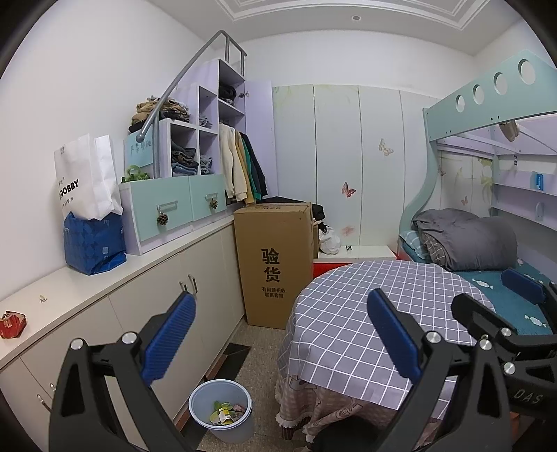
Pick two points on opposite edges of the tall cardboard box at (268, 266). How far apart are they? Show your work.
Actual size ≈ 45.0 cm
Opposite edges: (239, 267), (312, 265)
Size in the image = √((312 − 239)² + (267 − 265)²) = 73 px
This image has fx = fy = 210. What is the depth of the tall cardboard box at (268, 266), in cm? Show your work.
Depth = focal length × actual size / size in the image = 210 × 45.0 / 73 = 129.5 cm
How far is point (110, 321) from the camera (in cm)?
44.4
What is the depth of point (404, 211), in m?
1.644
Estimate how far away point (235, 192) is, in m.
1.372
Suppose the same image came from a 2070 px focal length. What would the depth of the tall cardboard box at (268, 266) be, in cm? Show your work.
Depth = focal length × actual size / size in the image = 2070 × 45.0 / 73 = 1276.0 cm
